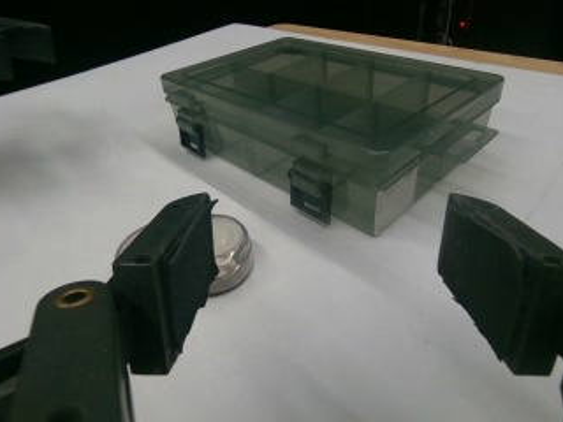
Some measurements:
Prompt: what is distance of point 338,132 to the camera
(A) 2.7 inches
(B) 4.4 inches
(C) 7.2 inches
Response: (C)

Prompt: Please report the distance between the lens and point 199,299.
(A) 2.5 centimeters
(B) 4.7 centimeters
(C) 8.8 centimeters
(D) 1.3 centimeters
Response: (C)

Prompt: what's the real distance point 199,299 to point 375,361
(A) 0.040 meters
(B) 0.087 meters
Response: (B)

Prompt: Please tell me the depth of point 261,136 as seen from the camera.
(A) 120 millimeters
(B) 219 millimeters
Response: (B)

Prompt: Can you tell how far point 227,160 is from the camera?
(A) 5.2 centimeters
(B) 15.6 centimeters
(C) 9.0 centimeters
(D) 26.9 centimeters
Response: (D)

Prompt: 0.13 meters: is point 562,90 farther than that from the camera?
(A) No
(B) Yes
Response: (B)

